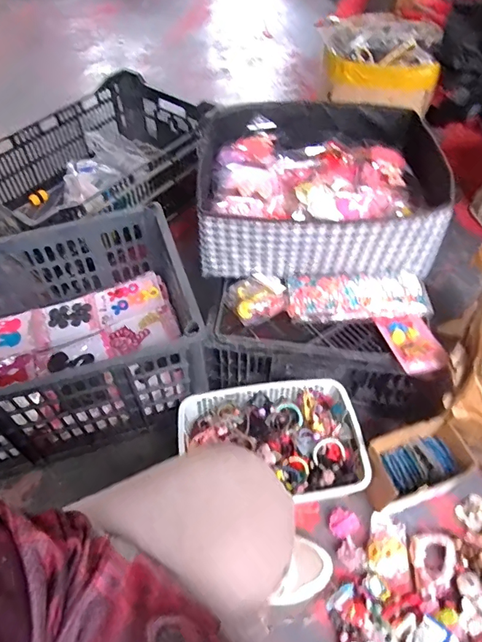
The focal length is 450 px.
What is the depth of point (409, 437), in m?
0.695
